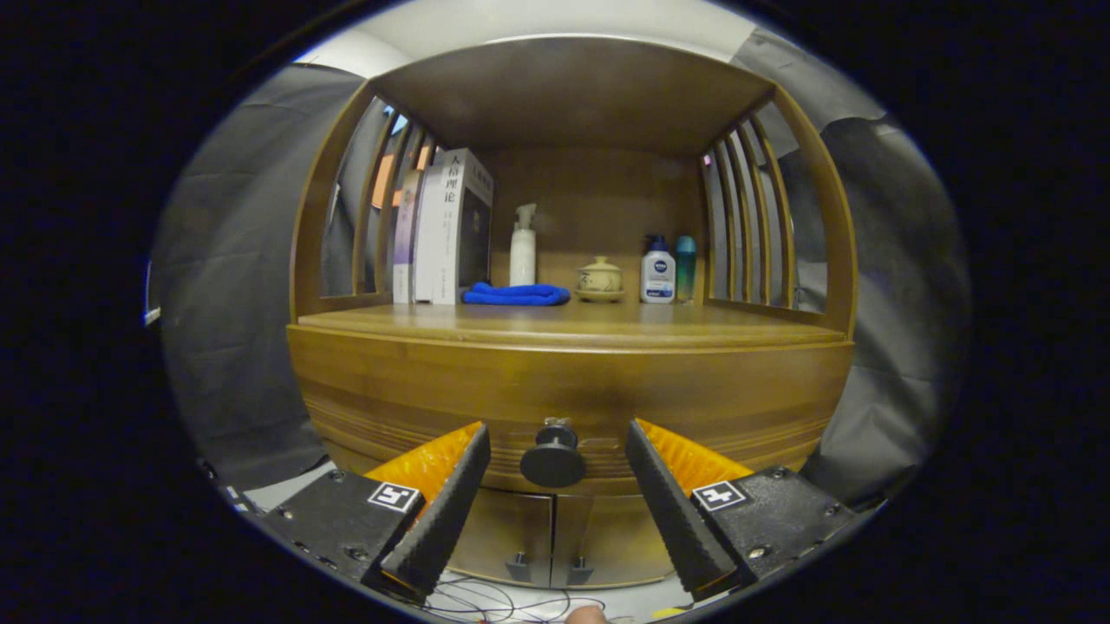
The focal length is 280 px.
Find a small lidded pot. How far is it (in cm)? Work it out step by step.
Pixel: (599, 280)
Endpoints: (578, 279), (621, 279)
Apparent size = 621 - 578 = 43 px
Real size ≈ 6.7 cm
Depth = focal length · real size / apparent size = 280 · 6.7 / 43 = 43.6 cm
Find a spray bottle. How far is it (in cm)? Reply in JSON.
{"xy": [523, 247], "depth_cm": 46.1}
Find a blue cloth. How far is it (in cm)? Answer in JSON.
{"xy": [516, 295], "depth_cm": 37.1}
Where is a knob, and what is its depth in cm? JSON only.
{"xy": [553, 463], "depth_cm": 12.3}
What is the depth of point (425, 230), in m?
0.35
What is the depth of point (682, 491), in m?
0.07
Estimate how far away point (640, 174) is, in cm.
47.4
